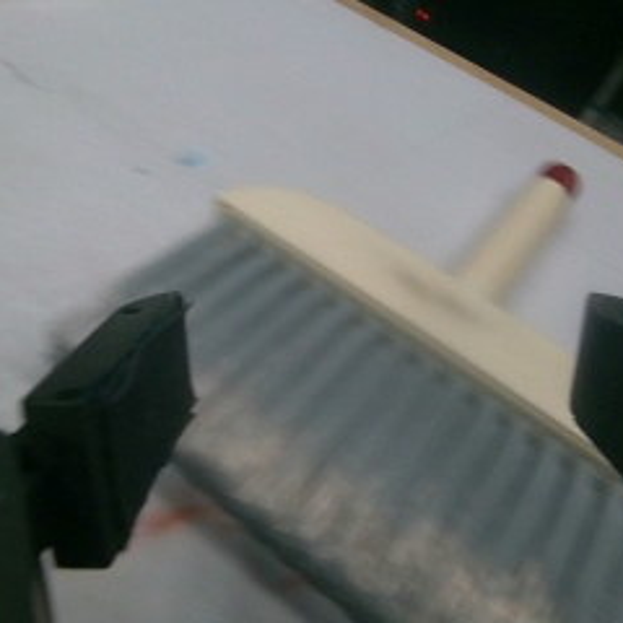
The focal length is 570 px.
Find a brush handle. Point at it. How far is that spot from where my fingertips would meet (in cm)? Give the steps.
Where the fingertips would meet: pixel (381, 344), depth ≈ 11.2 cm
Brush handle: pixel (491, 268), depth ≈ 21.6 cm
Forward = object depth - fingertip depth = 21.6 - 11.2 = 10.4 cm
Right of the fingertips ≈ 5.1 cm
Down from the fingertips ≈ -2.3 cm
Distance = sqrt(forward^2 + right^2 + down^2) = sqrt(10.4^2 + 5.1^2 + (-2.3)^2) = 11.8 cm
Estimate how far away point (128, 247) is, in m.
0.183
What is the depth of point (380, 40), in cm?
41.3
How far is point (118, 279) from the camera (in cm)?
17.3
